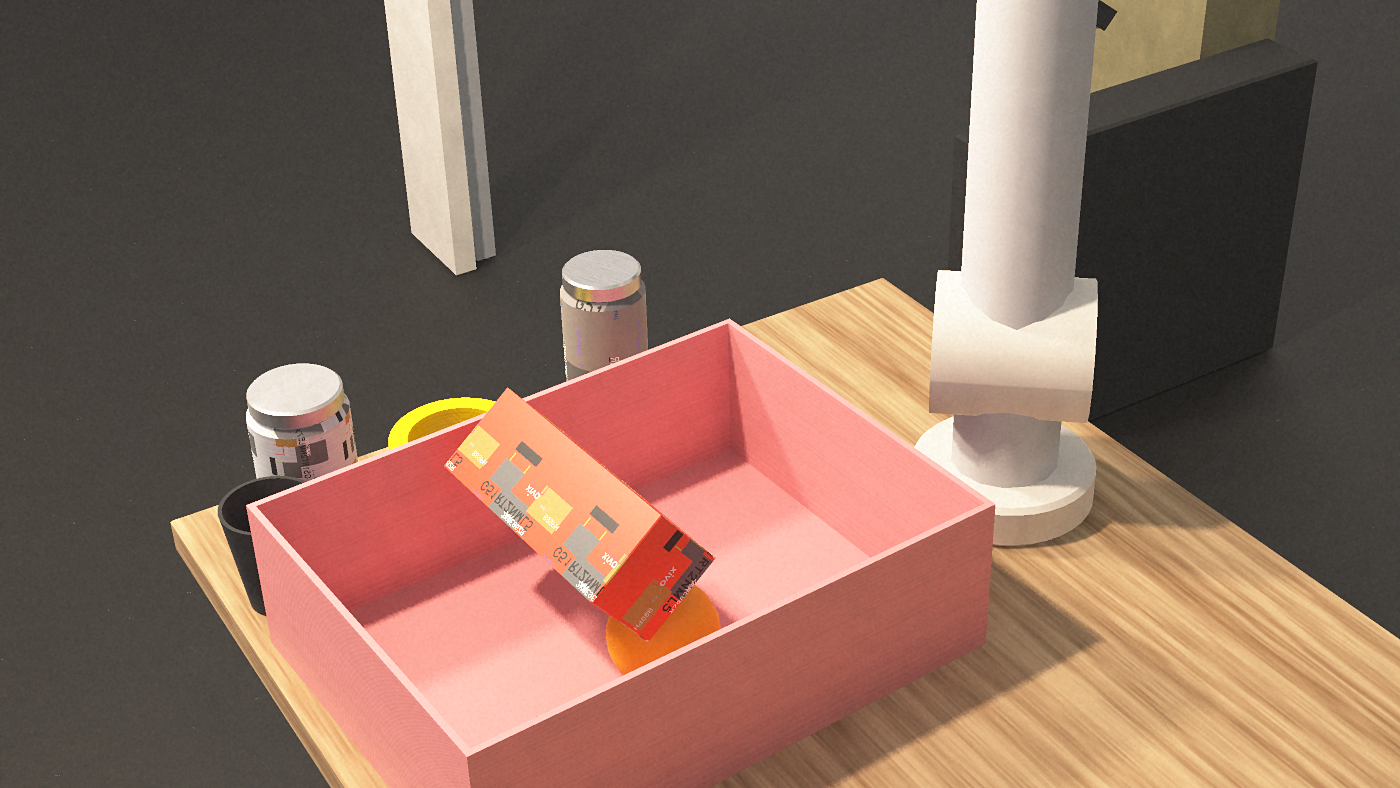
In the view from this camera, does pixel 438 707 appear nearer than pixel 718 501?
Yes

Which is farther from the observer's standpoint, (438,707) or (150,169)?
(150,169)

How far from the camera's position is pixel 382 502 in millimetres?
1385

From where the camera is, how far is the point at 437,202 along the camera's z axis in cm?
310.4

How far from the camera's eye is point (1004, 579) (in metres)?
1.428

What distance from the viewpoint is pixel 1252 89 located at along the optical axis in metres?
2.604

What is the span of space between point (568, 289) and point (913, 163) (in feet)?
6.489

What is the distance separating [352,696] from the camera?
126.6 cm

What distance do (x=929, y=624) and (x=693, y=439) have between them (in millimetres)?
296

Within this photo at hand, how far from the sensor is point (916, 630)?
1315mm

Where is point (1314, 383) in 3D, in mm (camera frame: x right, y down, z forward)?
(877, -15, 2818)

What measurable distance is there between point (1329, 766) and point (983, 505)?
27.4 cm

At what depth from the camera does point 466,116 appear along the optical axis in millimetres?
3034

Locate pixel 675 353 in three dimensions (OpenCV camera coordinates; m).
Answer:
(-0.018, -0.031, 1.488)

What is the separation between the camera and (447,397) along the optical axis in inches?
111.89

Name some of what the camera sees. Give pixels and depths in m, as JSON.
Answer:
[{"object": "box", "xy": [579, 515], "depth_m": 1.269}]

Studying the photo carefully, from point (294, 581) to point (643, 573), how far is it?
233 millimetres

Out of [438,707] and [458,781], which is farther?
[438,707]
